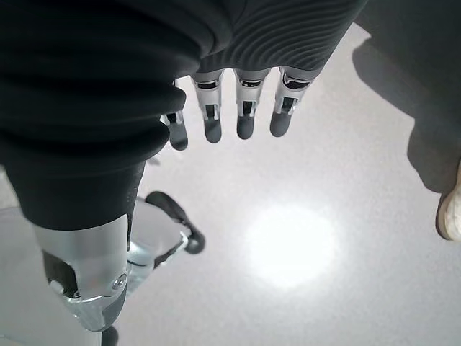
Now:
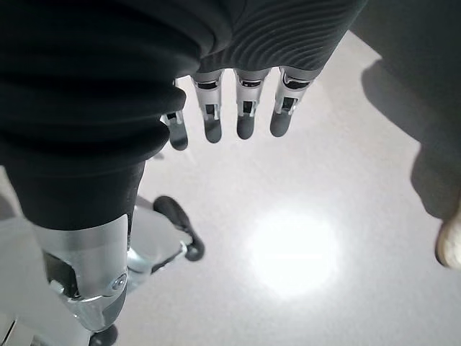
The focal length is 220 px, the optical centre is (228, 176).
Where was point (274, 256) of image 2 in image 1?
[276, 242]
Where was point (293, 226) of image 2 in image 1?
[293, 211]
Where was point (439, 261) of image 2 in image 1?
[440, 234]
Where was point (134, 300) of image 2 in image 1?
[135, 300]
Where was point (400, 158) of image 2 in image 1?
[396, 135]
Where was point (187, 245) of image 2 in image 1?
[187, 237]
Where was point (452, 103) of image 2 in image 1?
[443, 77]
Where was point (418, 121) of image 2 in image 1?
[411, 97]
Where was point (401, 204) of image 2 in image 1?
[400, 181]
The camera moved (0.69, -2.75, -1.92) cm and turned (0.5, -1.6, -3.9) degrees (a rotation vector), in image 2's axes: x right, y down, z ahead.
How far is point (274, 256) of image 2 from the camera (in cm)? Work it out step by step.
In image 1: (276, 242)
Lens distortion: small
Corrected for the turn = (276, 242) rotated by (-0.5, 1.6, 3.9) degrees = (278, 248)
Disparity in y = 248 − 256 = -8 px, too small to triangulate
Depth ≈ 60.9 cm
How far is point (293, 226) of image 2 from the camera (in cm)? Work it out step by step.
In image 1: (293, 211)
Lens distortion: small
Corrected for the turn = (293, 211) rotated by (-0.5, 1.6, 3.9) degrees = (297, 218)
Disparity in y = 218 − 226 = -8 px, too small to triangulate
Depth ≈ 62.2 cm
